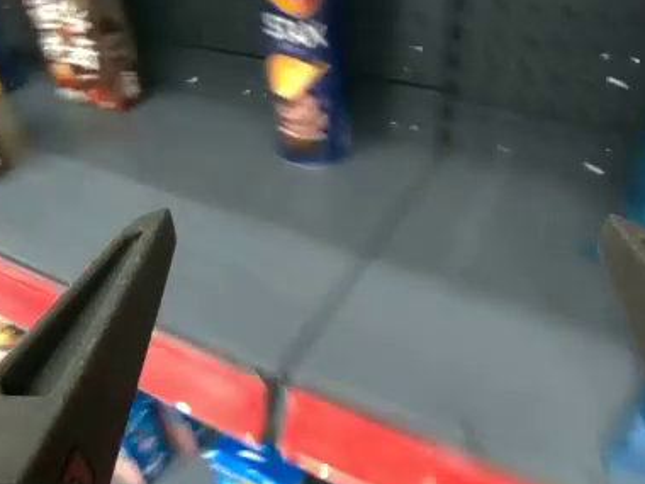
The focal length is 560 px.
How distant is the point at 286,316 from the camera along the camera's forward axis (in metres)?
0.368

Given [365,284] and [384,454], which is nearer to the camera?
[384,454]

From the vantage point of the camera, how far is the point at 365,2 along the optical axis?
48.7 centimetres

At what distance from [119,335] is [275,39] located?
40.1 cm

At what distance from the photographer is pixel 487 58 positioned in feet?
1.538

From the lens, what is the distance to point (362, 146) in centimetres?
52.6

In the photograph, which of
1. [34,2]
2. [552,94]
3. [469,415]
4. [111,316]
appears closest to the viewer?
[111,316]

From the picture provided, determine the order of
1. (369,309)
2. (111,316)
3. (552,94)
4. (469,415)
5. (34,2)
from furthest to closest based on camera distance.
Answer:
1. (34,2)
2. (552,94)
3. (369,309)
4. (469,415)
5. (111,316)

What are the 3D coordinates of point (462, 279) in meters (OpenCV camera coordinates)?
(0.098, 0.026, 0.384)

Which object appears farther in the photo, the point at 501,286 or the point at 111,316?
the point at 501,286

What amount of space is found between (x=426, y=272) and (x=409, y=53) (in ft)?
0.714

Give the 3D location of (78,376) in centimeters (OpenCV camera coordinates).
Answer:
(-3.4, 1.9, 8.0)

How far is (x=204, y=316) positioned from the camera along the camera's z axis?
37.1cm

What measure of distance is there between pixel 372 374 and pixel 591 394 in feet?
0.408

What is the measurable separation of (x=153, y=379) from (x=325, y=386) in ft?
0.452

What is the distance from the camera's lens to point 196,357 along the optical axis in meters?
0.363

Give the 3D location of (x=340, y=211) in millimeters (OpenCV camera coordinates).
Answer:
(15, -25, 452)

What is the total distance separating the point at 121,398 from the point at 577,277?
1.162ft

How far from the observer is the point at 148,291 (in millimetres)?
108

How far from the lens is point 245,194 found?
47.8cm

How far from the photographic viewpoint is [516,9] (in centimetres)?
43.3

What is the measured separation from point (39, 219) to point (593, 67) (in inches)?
18.22

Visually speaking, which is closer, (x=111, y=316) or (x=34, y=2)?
(x=111, y=316)
